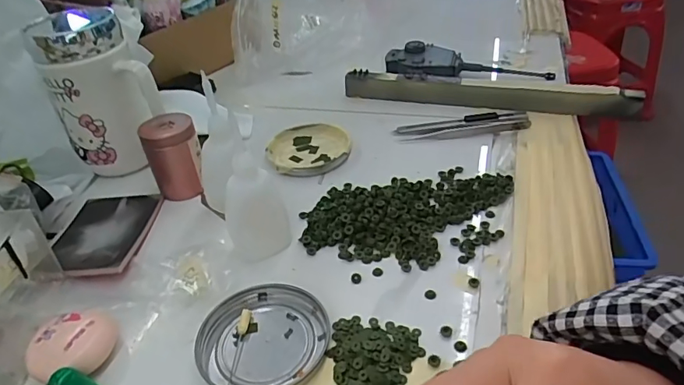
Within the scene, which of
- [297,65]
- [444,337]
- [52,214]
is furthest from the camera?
[297,65]

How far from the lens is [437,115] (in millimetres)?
510

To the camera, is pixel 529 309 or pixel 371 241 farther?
pixel 371 241

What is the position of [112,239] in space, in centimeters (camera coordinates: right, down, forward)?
(-17.8, 3.7, 37.8)

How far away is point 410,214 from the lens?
372mm

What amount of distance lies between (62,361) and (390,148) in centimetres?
31.4

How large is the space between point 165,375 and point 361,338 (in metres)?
0.118

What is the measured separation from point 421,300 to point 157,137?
246 mm

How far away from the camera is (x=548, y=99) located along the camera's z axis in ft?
1.583

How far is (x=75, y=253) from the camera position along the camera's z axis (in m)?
0.367

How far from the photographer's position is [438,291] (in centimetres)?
32.3

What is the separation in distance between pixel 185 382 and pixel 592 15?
1.897m

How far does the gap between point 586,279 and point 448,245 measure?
9.1cm

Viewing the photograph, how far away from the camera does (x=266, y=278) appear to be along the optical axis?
338 millimetres

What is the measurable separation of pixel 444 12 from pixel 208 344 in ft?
2.806

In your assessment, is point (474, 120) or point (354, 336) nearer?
point (354, 336)

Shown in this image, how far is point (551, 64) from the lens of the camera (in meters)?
0.578

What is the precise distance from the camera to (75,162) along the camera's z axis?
0.452 metres

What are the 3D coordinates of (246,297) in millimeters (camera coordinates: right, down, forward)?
(-64, 70, 327)

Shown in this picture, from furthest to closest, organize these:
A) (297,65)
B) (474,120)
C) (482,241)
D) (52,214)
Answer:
1. (297,65)
2. (474,120)
3. (52,214)
4. (482,241)

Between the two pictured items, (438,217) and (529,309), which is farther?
(438,217)

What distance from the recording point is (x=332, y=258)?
0.356 m

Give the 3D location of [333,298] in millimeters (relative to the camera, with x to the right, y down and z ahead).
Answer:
(-5, 70, 322)
